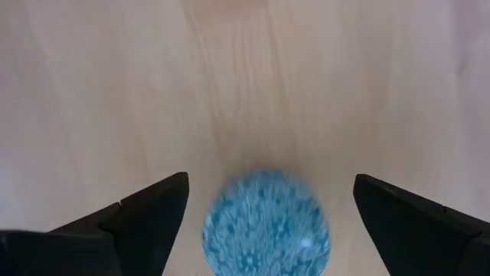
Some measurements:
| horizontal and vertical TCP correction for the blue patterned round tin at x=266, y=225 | 0cm left; 2cm down |
